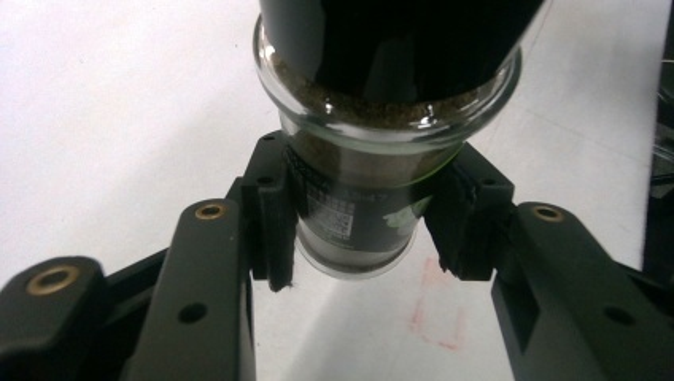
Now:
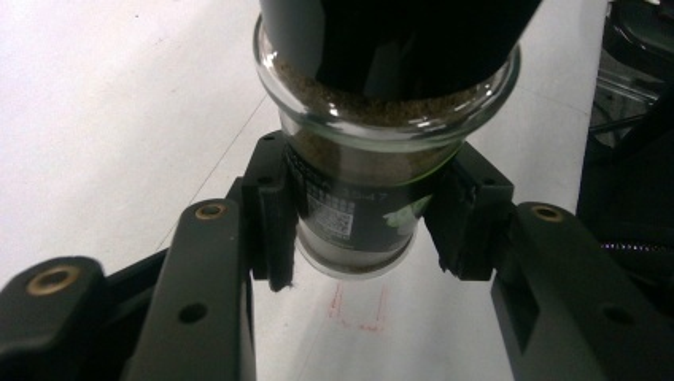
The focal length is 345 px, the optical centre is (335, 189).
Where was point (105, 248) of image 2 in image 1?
hidden
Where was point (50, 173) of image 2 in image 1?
[160, 174]
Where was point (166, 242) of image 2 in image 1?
hidden
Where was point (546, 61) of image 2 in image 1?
[605, 113]
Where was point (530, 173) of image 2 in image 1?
[594, 215]
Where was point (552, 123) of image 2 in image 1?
[613, 170]
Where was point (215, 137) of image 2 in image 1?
hidden
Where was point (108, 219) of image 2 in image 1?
hidden
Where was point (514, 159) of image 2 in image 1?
[578, 201]
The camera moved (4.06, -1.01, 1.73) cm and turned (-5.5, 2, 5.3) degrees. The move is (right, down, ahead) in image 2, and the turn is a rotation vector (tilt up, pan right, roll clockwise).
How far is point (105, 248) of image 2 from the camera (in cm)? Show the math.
Match in image 1: hidden, so can't triangulate
Depth ≈ 17.2 cm
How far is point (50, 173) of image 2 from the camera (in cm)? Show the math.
Match in image 1: (160, 174)
Lens distortion: small
Without the rotation = (160, 174) rotated by (5.5, -2, -5.3) degrees = (141, 157)
Parallax in x = 141 − 50 = 91 px
Pixels from centre = 141 − 335 = -194 px
Depth = (focal length × move right − pixels from centre × move ahead) / parallax = (345 × 4.06 − (-194) × 1.73) / 91 = (1400.7 − (-335.62)) / 91 = 1736.32 / 91 = 19.1 cm
